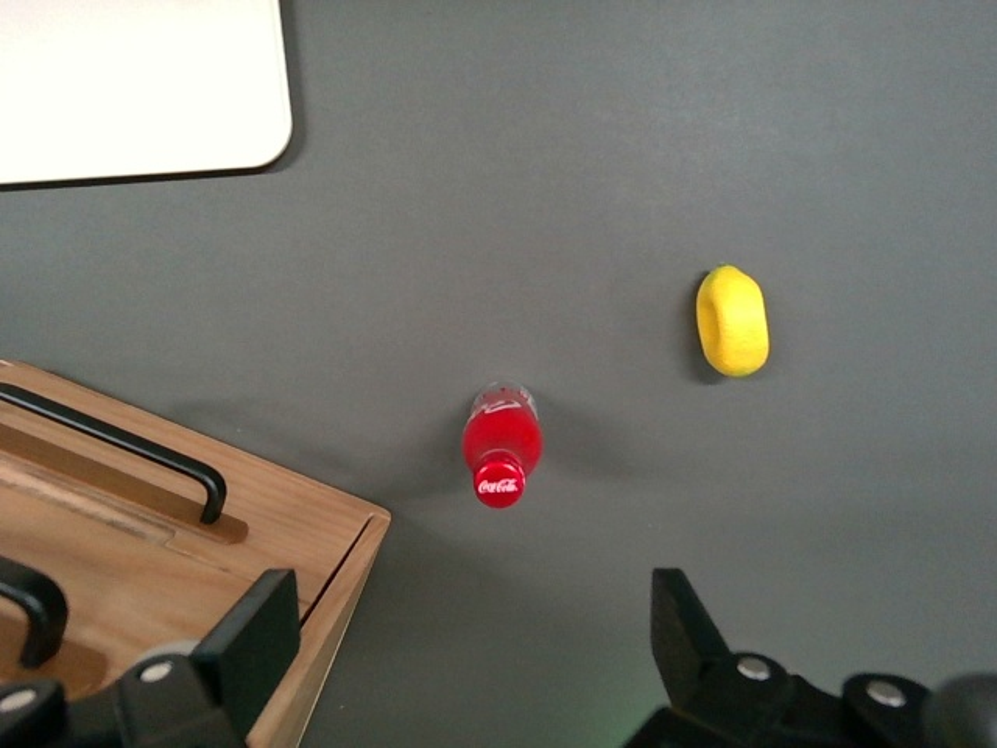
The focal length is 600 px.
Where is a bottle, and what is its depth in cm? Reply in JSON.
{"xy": [503, 440], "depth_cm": 36.0}
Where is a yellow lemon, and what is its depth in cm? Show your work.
Position in the image: (732, 320)
Endpoints: (724, 265), (738, 376)
Apparent size = √((738 − 724)² + (376 − 265)²) = 112 px
Actual size ≈ 8.5 cm
Distance from the camera = focal length × actual size ÷ apparent size = 600 × 8.5 ÷ 112 = 45.5 cm
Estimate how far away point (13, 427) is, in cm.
38.5
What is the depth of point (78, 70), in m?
0.452
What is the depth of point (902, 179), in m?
0.474
